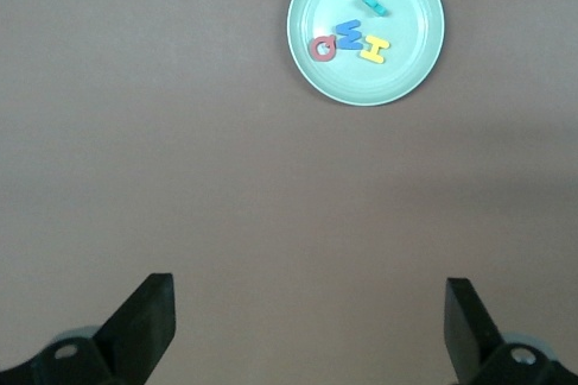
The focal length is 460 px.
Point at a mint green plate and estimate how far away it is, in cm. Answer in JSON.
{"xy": [326, 1], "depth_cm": 60.2}
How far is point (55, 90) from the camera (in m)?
0.624
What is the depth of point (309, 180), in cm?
63.5
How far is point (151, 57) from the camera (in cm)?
61.8
